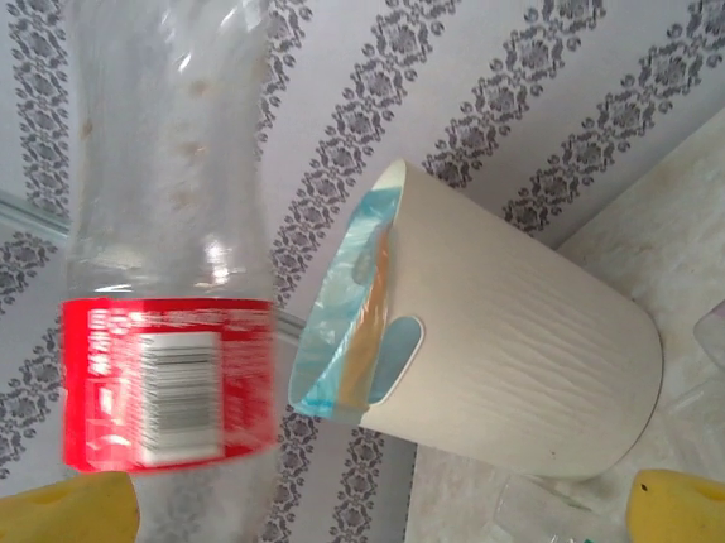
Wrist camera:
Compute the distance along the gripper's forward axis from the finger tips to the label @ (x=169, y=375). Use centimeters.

4.1 cm in the pointing direction.

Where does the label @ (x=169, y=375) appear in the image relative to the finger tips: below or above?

In the image, the label @ (x=169, y=375) is above the finger tips.

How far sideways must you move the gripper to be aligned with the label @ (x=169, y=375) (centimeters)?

That's 5.5 cm left.

